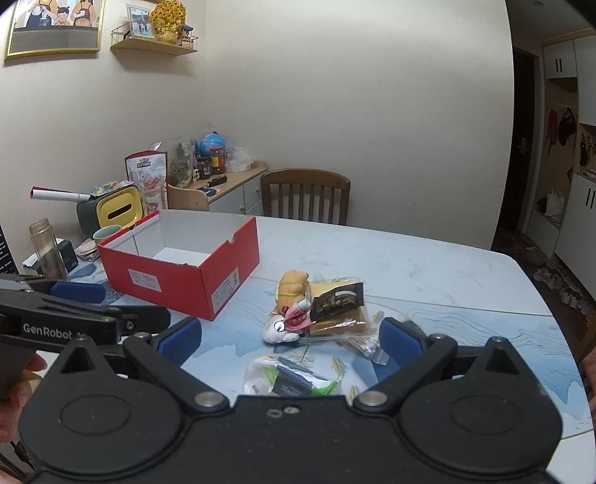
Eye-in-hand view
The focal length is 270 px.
### What's the depth to the spot at pixel (x=90, y=345)? [cm]
7.1

### What depth does the camera see the spot at pixel (x=291, y=223) at? [cm]
79.9

### Calculate the distance from the spot at pixel (x=186, y=165) to the spot at pixel (x=291, y=223). [cm]
61.5

### Is the spot at pixel (x=75, y=239) farther from the camera than the spot at pixel (x=443, y=328), or is it the other way around?
spot at pixel (x=75, y=239)

### How much farther away does the spot at pixel (x=503, y=234) sit than the spot at pixel (x=195, y=308)? [cm]
188.7

### How far is the spot at pixel (x=186, y=165) from where the picture was taken? [cm]
109.1

